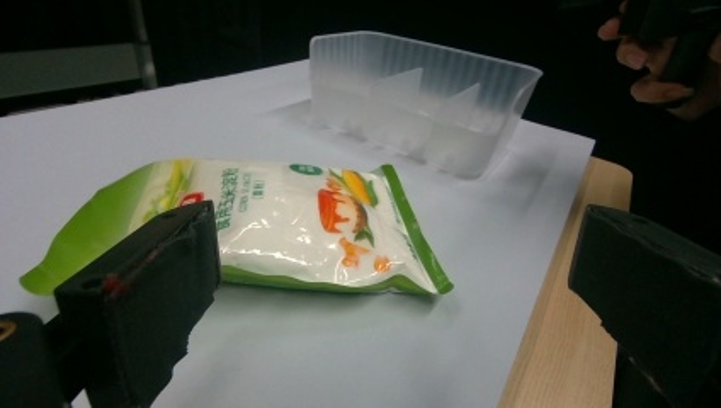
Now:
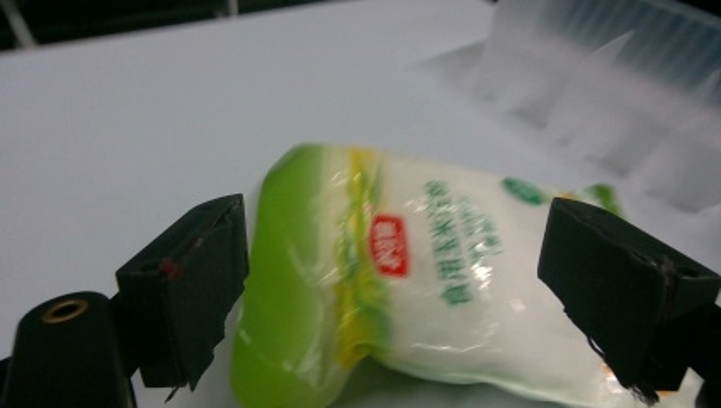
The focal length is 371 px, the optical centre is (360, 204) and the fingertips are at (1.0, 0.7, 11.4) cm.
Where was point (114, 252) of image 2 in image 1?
out of view
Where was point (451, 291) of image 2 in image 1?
[220, 223]
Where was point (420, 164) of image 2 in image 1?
[224, 160]
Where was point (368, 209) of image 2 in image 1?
[180, 193]
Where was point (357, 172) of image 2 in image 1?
[177, 173]
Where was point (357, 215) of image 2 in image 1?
[170, 197]
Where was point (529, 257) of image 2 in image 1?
[287, 199]
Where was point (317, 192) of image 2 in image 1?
[141, 189]
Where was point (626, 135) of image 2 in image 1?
[420, 137]
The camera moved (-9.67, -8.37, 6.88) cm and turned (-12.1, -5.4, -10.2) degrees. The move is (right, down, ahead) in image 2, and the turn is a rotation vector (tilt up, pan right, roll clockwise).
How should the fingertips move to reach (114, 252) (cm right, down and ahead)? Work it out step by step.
In image 1: out of view, so can't triangulate
Depth ≈ 17.6 cm
Right of the camera = (x - centre x) · depth / focal length = (114 - 360) · 17.6 / 371 = -11.7 cm
Down from the camera = (y - centre y) · depth / focal length = (252 - 204) · 17.6 / 371 = 2.3 cm
From the fingertips = (right, down, depth) - fingertips = (-11.7, 2.3, 17.6) - (1.0, 0.7, 11.4) = (-12.7, 1.6, 6.2) cm
Between the fingers? no
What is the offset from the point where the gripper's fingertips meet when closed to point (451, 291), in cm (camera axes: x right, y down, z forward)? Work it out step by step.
In image 1: (220, 223)
Lens distortion: small
With the camera's turn undone = (220, 223) rotated by (12.1, 5.4, 10.2) degrees = (262, 123)
Parallax in x = 262 - 451 = -189 px
Pixels from centre = 262 - 360 = -98 px
Depth = (focal length · move right - pixels from centre · move ahead) / parallax = (371 · (-9.67) - (-98) · 6.88) / (-189) = (-3587.57 - (-674.24)) / (-189) = -2913.33 / (-189) = 15.4 cm
Right of the camera = (x - centre x) · depth / focal length = (451 - 360) · 15.4 / 371 = 3.8 cm
Down from the camera = (y - centre y) · depth / focal length = (291 - 204) · 15.4 / 371 = 3.6 cm
From the fingertips = (right, down, depth) - fingertips = (3.8, 3.6, 15.4) - (1.0, 0.7, 11.4) = (2.8, 2.9, 4.0) cm
Between the fingers? no
